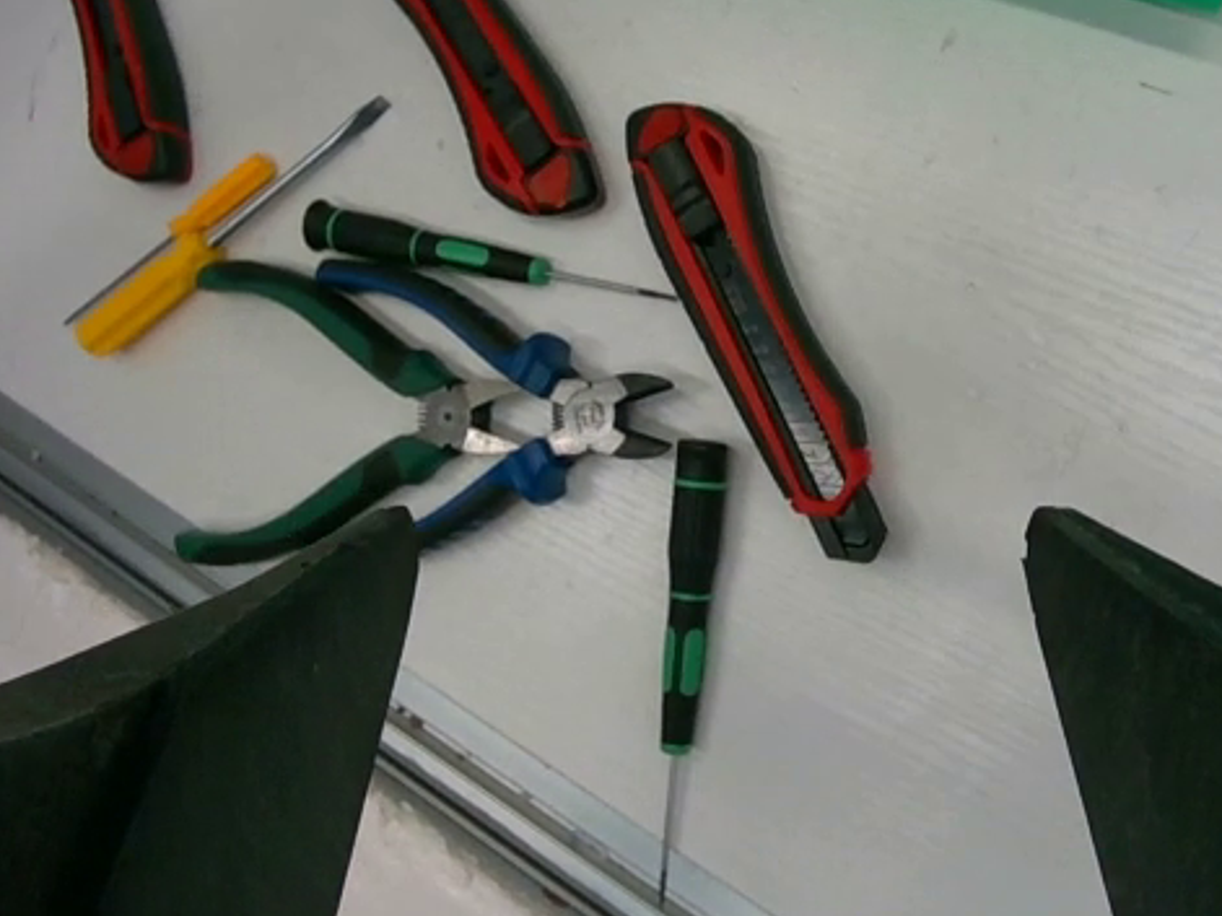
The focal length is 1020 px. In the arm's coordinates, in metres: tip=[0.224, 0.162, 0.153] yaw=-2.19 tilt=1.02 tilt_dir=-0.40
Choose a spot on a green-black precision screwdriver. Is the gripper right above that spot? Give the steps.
Green-black precision screwdriver: pixel (338, 229)
Where the gripper would land: (909, 526)
Gap right in the picture ≈ -0.196 m
Gap up in the picture ≈ 0.107 m
Picture right, in the arm's axes = (cos(yaw), sin(yaw)) = (cos(-2.19), sin(-2.19)) = (-0.580, -0.814)
Picture up, in the arm's axes = (-sin(yaw), cos(yaw)) = (0.814, -0.580)
Move = gap right × picture right + gap up × picture up = -0.196 × (-0.580, -0.814) + 0.107 × (0.814, -0.580) = (0.201, 0.097) m
Target = tip + move = (0.224, 0.162) + (0.201, 0.097) = (0.425, 0.259) m
Distance to move = √(0.201² + 0.097²) = 0.223 m
Lined up (within 0.02 m)? 0.223 ≥ 0.02, so no
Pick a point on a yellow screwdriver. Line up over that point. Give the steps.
Yellow screwdriver: pixel (164, 281)
Where the gripper would land: (909, 526)
Gap right in the picture ≈ -0.281 m
Gap up in the picture ≈ 0.097 m
Picture right, in the arm's axes = (cos(yaw), sin(yaw)) = (cos(-2.19), sin(-2.19)) = (-0.580, -0.814)
Picture up, in the arm's axes = (-sin(yaw), cos(yaw)) = (0.814, -0.580)
Move = gap right × picture right + gap up × picture up = -0.281 × (-0.580, -0.814) + 0.097 × (0.814, -0.580) = (0.242, 0.172) m
Target = tip + move = (0.224, 0.162) + (0.242, 0.172) = (0.466, 0.334) m
Distance to move = √(0.242² + 0.172²) = 0.297 m
Already lined up (within 0.02 m)? 0.297 ≥ 0.02, so no
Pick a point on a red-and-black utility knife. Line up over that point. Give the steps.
Red-and-black utility knife: pixel (691, 156)
Where the gripper would land: (909, 526)
Gap right in the picture ≈ -0.060 m
Gap up in the picture ≈ 0.115 m
Picture right, in the arm's axes = (cos(yaw), sin(yaw)) = (cos(-2.19), sin(-2.19)) = (-0.580, -0.814)
Picture up, in the arm's axes = (-sin(yaw), cos(yaw)) = (0.814, -0.580)
Move = gap right × picture right + gap up × picture up = -0.060 × (-0.580, -0.814) + 0.115 × (0.814, -0.580) = (0.128, -0.018) m
Target = tip + move = (0.224, 0.162) + (0.128, -0.018) = (0.352, 0.144) m
Distance to move = √(0.128² + (-0.018)²) = 0.129 m
Already lined up (within 0.02 m)? 0.129 ≥ 0.02, so no
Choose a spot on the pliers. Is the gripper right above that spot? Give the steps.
Pliers: pixel (452, 408)
Where the gripper would land: (909, 526)
Gap right in the picture ≈ -0.149 m
Gap up in the picture ≈ 0.042 m
Picture right, in the arm's axes = (cos(yaw), sin(yaw)) = (cos(-2.19), sin(-2.19)) = (-0.580, -0.814)
Picture up, in the arm's axes = (-sin(yaw), cos(yaw)) = (0.814, -0.580)
Move = gap right × picture right + gap up × picture up = -0.149 × (-0.580, -0.814) + 0.042 × (0.814, -0.580) = (0.121, 0.097) m
Target = tip + move = (0.224, 0.162) + (0.121, 0.097) = (0.345, 0.259) m
Distance to move = √(0.121² + 0.097²) = 0.155 m
Lined up (within 0.02 m)? 0.155 ≥ 0.02, so no
